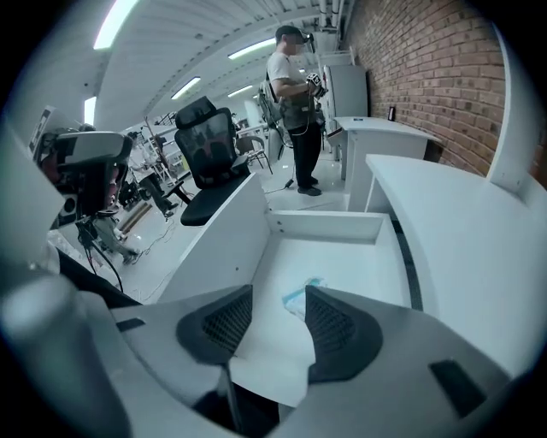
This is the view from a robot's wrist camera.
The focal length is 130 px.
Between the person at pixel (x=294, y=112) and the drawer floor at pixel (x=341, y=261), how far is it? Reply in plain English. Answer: Straight-line distance, the drawer floor at pixel (x=341, y=261) to the person at pixel (x=294, y=112): 1240 millimeters.
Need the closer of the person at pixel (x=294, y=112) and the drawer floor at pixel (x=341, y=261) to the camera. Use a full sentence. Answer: Of the person at pixel (x=294, y=112) and the drawer floor at pixel (x=341, y=261), the shallower in depth is the drawer floor.
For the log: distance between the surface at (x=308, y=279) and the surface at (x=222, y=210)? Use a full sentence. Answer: The actual distance between the surface at (x=308, y=279) and the surface at (x=222, y=210) is close to 219 millimeters.
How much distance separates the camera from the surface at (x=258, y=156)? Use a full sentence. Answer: The estimated depth of the surface at (x=258, y=156) from the camera is 2158 millimeters.
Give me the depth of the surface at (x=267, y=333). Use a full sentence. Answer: The camera's distance to the surface at (x=267, y=333) comes out to 201 millimeters.
